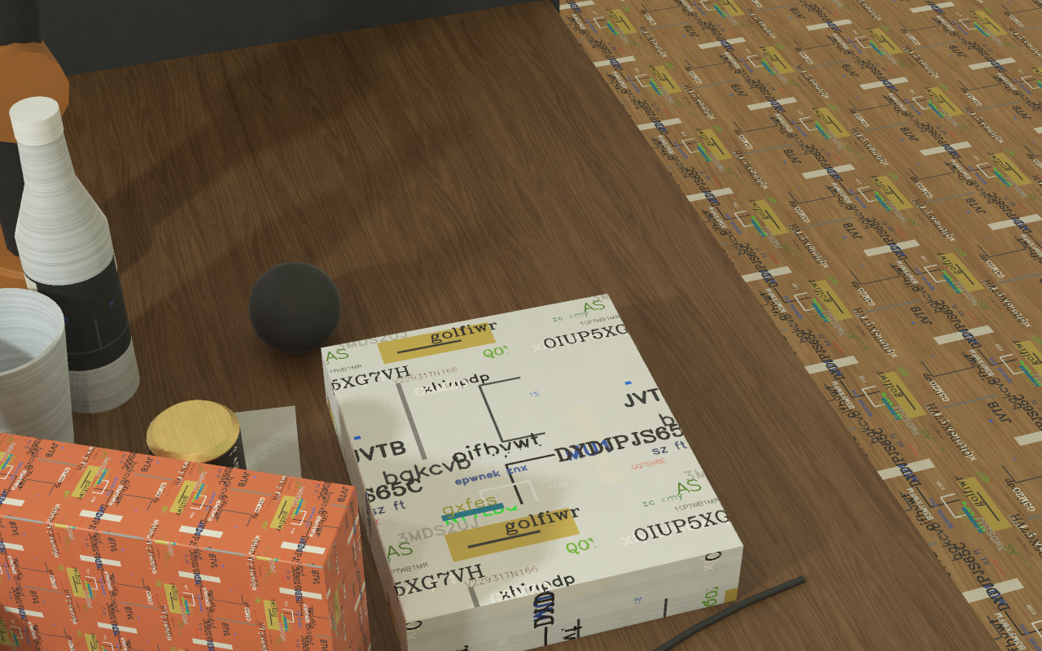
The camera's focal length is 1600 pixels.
dist the ball at [295, 308] to the bottle at [72, 261]? Use a full sentence. The estimated distance from the bottle at [72, 261] to the ball at [295, 308] is 161 mm.
Judging by the image, how wide do you think the ball at [295, 308] is? Use a full sentence. A gripper closing on the ball at [295, 308] needs an opening of about 65 mm.
